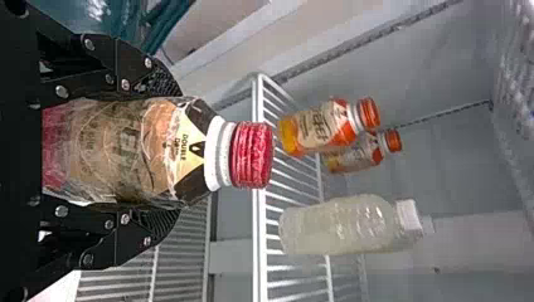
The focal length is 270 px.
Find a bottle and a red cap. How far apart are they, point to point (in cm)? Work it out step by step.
Bottle: pixel (153, 149), depth ≈ 13.9 cm
Red cap: pixel (251, 151), depth ≈ 14.6 cm
Difference in the image plane ≈ 4.9 cm
Depth difference = 14.6 − 13.9 = 0.7 cm
Distance = √(difference in the image plane² + depth difference²) = √(4.9² + 0.7²) = 4.9 cm
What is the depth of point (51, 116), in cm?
15.2
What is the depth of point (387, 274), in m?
0.518
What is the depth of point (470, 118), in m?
0.517
